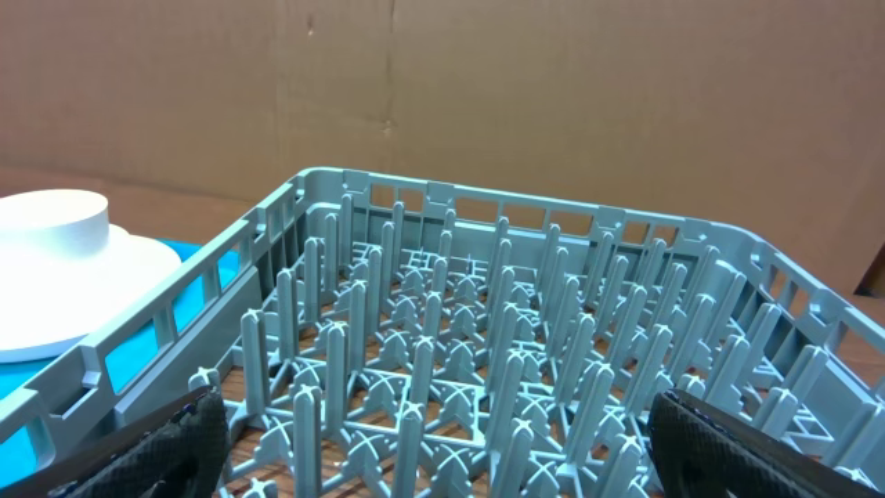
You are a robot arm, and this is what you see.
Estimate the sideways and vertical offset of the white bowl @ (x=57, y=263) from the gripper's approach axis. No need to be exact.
29 cm left; 8 cm down.
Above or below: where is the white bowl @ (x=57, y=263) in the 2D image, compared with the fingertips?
Above.
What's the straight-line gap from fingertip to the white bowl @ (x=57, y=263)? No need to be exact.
Roughly 38 cm.
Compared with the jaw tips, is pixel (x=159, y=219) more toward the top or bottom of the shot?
Top.
